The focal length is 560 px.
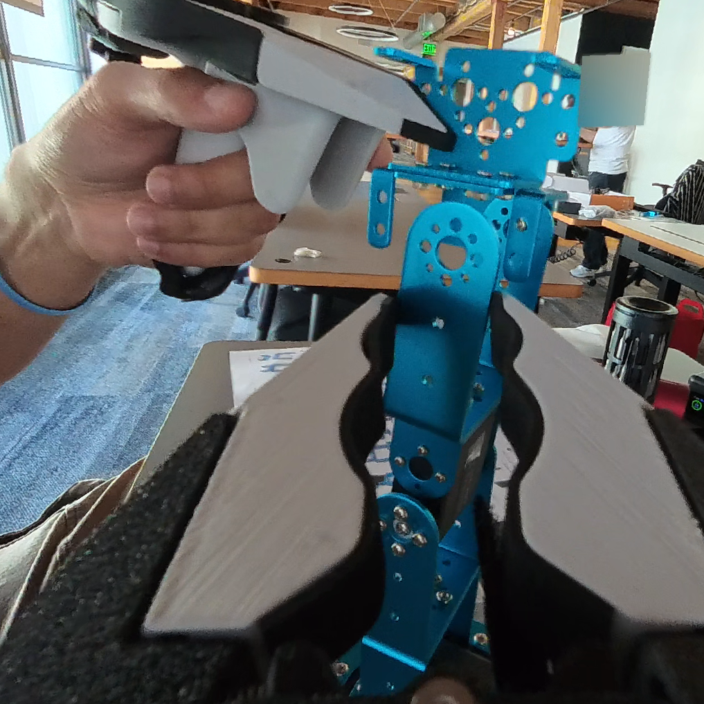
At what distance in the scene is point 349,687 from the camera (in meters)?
0.211

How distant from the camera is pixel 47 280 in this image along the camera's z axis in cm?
31.5

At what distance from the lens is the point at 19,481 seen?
5.842 feet

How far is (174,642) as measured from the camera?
66 mm

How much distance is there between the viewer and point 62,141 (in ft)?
0.830

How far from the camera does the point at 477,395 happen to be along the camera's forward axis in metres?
0.181

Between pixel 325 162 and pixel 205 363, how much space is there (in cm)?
56.7

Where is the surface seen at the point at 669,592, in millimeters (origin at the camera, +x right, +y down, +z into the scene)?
(38, 28, 60)

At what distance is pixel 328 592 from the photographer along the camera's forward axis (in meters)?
0.068

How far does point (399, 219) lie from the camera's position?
6.128 ft

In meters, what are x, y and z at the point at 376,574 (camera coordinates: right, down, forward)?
(0.004, 0.029, 0.074)

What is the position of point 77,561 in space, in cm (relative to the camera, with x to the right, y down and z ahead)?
(-3.3, 2.6, 7.7)

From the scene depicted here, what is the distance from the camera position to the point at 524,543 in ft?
0.225
